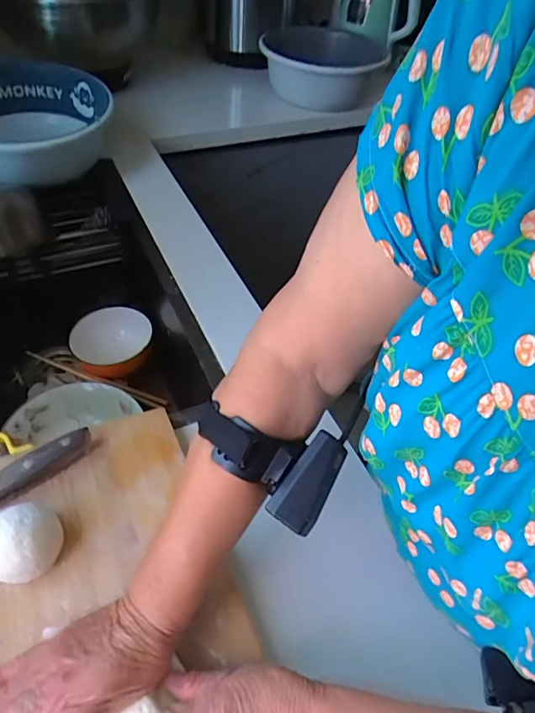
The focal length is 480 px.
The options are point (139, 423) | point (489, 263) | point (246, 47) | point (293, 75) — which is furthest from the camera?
point (246, 47)

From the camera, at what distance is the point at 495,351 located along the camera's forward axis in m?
0.210

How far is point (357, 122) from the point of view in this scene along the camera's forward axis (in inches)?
48.89

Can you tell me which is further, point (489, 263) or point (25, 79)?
point (25, 79)

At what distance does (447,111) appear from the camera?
208 millimetres

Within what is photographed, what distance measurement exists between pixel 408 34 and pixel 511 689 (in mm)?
1467

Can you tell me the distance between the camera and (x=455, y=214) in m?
0.219

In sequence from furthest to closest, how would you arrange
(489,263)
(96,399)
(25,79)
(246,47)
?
(246,47) → (25,79) → (96,399) → (489,263)

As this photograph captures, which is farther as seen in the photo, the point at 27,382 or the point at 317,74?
the point at 317,74

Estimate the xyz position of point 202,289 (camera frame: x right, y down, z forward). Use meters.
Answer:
(-0.149, -0.153, 1.097)

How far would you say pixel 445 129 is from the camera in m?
0.210

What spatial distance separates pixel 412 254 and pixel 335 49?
122.2 centimetres

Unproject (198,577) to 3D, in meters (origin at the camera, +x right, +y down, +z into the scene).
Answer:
(-0.049, 0.156, 0.340)

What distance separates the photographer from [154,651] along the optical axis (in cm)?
32.8

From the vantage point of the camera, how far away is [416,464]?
0.911 feet

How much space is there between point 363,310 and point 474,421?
0.094 meters

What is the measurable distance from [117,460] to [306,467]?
0.226 m

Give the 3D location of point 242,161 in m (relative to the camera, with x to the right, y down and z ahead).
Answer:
(-0.060, -0.472, 1.164)

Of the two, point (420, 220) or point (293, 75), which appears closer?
point (420, 220)

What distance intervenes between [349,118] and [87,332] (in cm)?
85.0

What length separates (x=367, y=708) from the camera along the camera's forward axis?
0.308 m

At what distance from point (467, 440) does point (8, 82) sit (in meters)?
1.093

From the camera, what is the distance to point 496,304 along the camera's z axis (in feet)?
0.676
